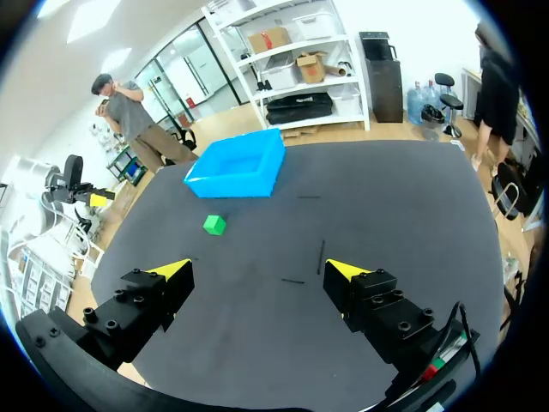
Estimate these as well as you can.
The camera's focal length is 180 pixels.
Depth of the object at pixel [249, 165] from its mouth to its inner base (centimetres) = 7.0
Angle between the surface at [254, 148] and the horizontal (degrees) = 84
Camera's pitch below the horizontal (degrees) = 47
